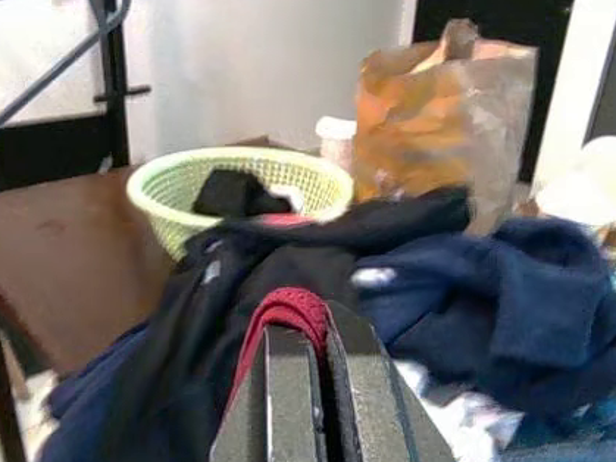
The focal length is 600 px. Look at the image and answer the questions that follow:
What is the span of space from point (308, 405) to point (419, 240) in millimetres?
316

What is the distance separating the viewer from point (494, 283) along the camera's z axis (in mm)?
350

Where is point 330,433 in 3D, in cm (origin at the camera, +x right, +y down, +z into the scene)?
(0.3, 2.8, 8.3)

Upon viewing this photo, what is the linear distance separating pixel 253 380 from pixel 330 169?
712 millimetres

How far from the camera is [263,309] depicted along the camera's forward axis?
0.10 m

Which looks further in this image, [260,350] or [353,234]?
[353,234]

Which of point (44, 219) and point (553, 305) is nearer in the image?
point (553, 305)

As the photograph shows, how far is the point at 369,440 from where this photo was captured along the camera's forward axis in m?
0.07

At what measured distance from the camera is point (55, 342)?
1.916 feet

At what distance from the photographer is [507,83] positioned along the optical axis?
2.403ft

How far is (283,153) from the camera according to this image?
82.8 cm

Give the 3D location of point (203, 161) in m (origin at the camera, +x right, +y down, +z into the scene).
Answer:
(-0.146, -0.097, 0.826)

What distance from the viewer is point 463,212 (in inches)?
15.84

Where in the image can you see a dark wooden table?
(65, 239)

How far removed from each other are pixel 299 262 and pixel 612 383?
0.635 ft

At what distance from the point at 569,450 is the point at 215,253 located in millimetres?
244

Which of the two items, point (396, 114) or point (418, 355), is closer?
point (418, 355)

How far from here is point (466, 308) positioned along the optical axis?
0.35m
